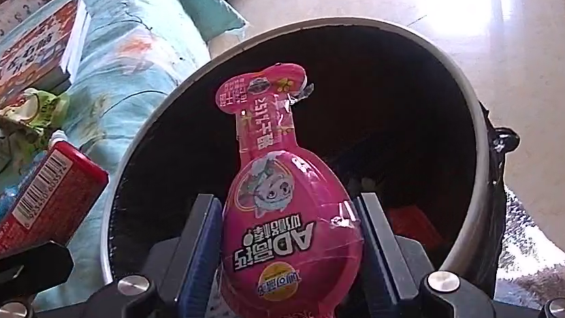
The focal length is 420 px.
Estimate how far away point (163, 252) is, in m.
0.093
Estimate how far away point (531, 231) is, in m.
0.378
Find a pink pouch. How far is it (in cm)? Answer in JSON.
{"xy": [285, 222], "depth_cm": 10.8}
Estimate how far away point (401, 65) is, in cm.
22.2
